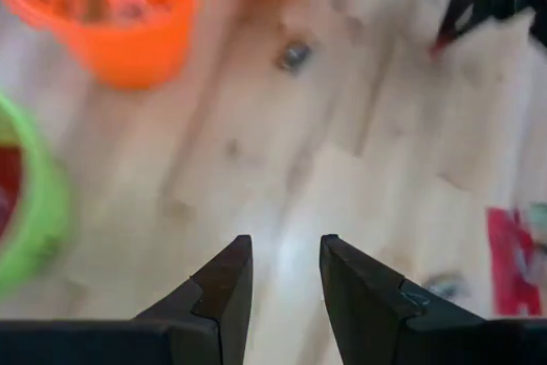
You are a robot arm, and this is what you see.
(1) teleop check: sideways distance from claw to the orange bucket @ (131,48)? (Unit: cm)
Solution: From here, 10.2 centimetres left.
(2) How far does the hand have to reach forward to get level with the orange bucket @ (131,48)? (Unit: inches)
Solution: About 6.7 inches along the axis.
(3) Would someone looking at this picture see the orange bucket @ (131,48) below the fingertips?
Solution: No.
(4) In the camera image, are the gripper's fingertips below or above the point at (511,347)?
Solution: In the camera image, the gripper's fingertips are above the point at (511,347).
